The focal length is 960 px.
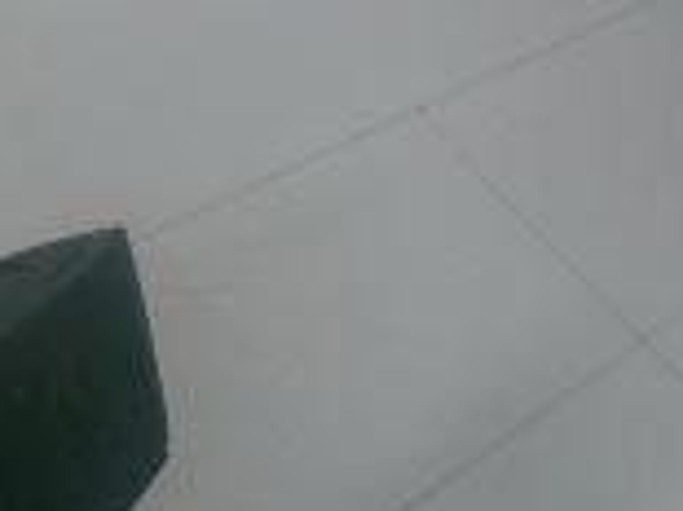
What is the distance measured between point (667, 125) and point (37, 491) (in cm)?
23.6

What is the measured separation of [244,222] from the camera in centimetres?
25.1

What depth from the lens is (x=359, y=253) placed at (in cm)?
24.5

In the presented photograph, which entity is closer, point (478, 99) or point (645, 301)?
point (645, 301)

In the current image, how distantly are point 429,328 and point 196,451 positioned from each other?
0.060 metres

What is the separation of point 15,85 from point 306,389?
0.117 meters

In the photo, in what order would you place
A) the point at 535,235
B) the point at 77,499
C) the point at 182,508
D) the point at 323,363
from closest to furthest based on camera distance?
1. the point at 77,499
2. the point at 182,508
3. the point at 323,363
4. the point at 535,235

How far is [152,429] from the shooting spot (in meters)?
0.088

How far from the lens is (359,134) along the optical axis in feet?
0.882

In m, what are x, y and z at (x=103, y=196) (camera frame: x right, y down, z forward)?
(-0.056, -0.014, 0.255)

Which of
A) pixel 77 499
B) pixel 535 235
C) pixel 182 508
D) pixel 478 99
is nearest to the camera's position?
pixel 77 499

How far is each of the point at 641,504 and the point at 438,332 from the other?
63mm

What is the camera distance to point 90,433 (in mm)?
81

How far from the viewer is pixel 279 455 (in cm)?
21.2

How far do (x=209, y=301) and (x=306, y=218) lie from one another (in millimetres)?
33

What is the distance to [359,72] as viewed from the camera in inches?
11.13

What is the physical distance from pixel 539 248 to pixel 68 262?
17.9 centimetres

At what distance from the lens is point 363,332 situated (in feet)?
0.758

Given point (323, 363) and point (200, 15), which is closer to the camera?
point (323, 363)

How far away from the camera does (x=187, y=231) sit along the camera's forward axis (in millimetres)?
249

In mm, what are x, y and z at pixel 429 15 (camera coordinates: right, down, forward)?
(28, -72, 299)

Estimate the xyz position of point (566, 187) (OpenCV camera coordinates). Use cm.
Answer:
(6.1, -1.9, 25.8)

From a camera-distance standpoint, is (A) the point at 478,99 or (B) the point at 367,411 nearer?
(B) the point at 367,411
